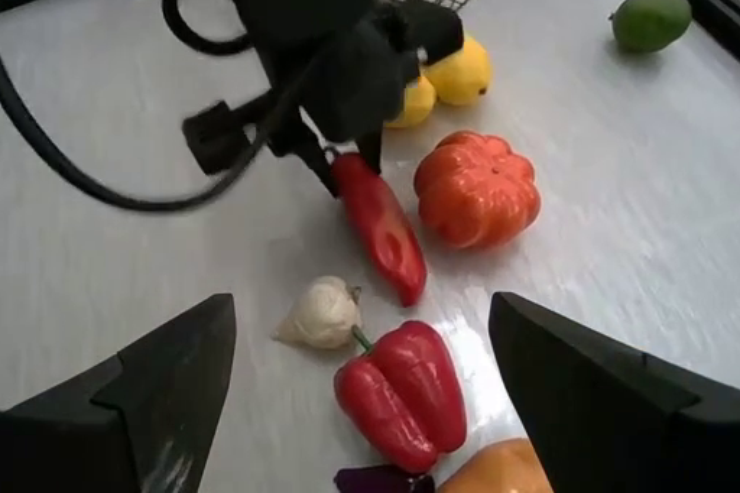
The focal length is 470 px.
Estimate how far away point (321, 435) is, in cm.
29.9
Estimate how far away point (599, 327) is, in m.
0.302
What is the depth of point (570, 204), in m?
0.347
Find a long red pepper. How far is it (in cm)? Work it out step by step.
Pixel: (380, 233)
Endpoints: (341, 153), (420, 297)
Span in the image = √((420 - 341)² + (297 - 153)²) = 164 px
Physical span ≈ 11.2 cm
Depth = focal length × physical span / span in the image = 470 × 11.2 / 164 = 32.1 cm
